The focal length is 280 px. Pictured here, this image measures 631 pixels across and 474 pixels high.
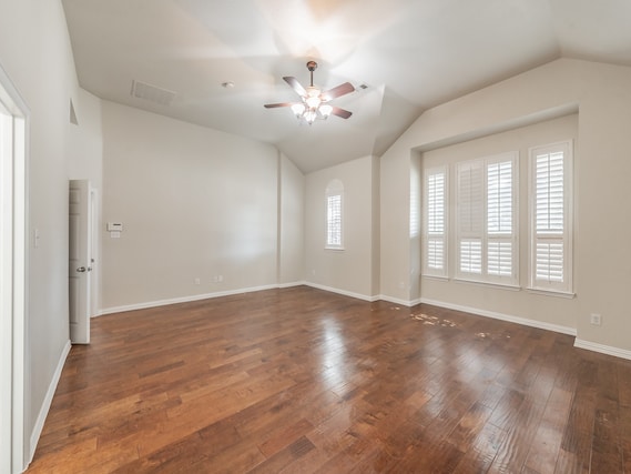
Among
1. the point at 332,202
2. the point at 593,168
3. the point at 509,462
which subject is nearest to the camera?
the point at 509,462

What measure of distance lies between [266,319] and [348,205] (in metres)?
3.04

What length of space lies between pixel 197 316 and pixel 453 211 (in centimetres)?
465

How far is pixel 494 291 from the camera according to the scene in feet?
14.6

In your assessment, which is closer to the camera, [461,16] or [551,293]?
[461,16]

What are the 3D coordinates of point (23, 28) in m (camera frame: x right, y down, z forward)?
(-1.72, -1.23, 1.62)

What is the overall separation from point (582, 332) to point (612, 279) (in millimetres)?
707

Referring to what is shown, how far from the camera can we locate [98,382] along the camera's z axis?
2489mm

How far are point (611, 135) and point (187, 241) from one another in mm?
6362

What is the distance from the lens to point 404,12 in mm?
2680

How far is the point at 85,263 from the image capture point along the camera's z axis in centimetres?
330

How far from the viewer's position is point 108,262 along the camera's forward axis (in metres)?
4.54

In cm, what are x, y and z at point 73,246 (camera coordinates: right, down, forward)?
(-286, 12, 326)

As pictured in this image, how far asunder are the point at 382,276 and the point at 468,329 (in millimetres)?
1982

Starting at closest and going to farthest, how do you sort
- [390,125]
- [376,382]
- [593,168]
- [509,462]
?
[509,462]
[376,382]
[593,168]
[390,125]

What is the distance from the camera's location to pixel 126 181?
472 cm

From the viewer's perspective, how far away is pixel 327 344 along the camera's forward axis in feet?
11.1

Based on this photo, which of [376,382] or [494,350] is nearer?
[376,382]

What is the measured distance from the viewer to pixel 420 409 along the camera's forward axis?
215 cm

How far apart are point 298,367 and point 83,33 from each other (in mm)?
4234

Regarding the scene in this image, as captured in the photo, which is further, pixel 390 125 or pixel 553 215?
pixel 390 125

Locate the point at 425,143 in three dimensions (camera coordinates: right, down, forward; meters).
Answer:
(1.93, -1.64, 4.87)

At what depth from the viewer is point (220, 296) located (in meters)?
5.72
